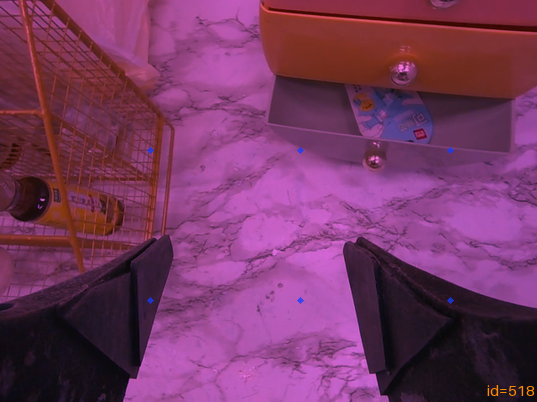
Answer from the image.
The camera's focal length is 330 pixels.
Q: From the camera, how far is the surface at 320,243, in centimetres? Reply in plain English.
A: Along the camera's viewing axis, the surface at 320,243 is 37.2 centimeters out.
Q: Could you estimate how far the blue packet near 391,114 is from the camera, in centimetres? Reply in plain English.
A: The camera depth at the blue packet near 391,114 is 34.6 centimeters.
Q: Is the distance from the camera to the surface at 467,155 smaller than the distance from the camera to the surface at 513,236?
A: Yes
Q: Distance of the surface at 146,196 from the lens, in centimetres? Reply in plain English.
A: Along the camera's viewing axis, the surface at 146,196 is 36.4 centimeters out.
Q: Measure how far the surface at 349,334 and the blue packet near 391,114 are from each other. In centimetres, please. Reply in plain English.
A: The distance of the surface at 349,334 from the blue packet near 391,114 is about 23.9 centimeters.
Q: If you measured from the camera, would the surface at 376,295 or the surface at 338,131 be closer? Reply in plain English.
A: Depth-wise, of the surface at 376,295 and the surface at 338,131, the nearer is the surface at 376,295.
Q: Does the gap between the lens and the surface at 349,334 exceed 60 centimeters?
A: No
